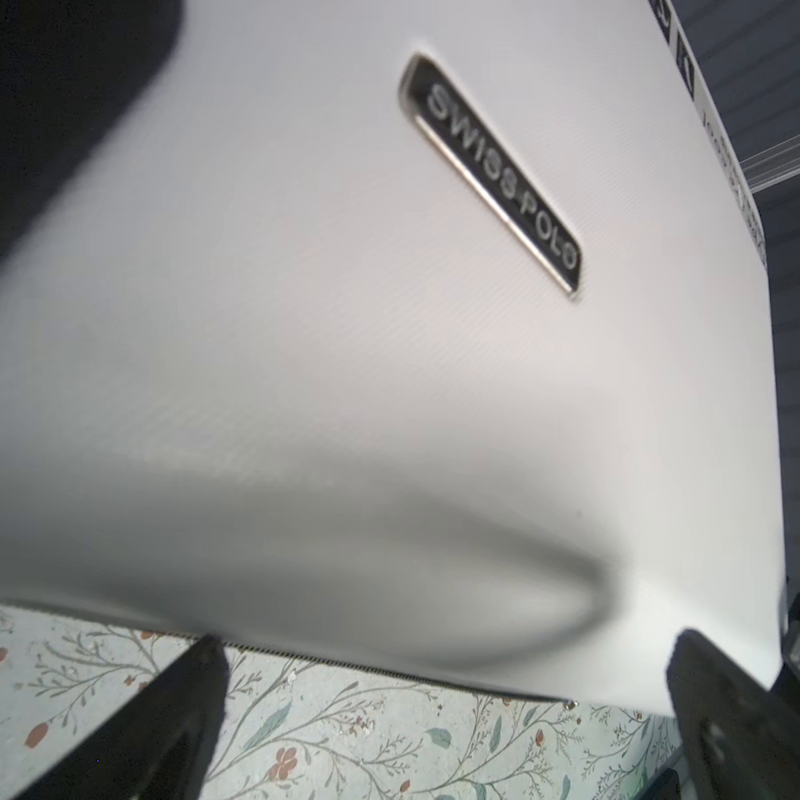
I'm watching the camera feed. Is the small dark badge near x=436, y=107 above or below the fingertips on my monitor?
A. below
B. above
B
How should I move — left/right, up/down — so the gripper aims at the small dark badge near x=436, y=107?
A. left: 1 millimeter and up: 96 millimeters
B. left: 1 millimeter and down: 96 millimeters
A
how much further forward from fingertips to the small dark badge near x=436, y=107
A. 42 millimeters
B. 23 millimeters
A
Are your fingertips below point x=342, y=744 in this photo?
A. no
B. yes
A
